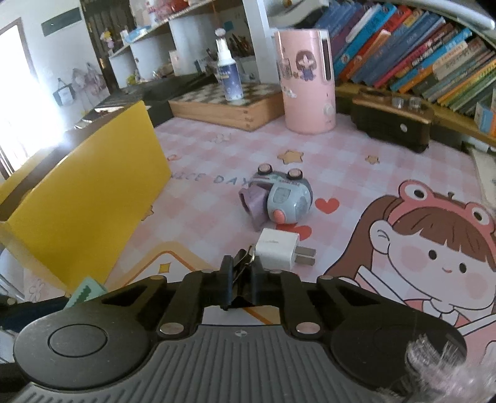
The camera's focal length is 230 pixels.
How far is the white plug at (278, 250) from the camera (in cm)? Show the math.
True size: about 4.5 cm
Opposite edges: (255, 246), (315, 257)
Size in pixels = sqrt((315 - 255)^2 + (257 - 246)^2) = 61 px
Depth = focal length * true size / size in pixels = 230 * 4.5 / 61 = 17.0 cm
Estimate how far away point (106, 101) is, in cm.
98.4
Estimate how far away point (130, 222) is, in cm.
24.1
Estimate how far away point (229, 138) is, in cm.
37.1
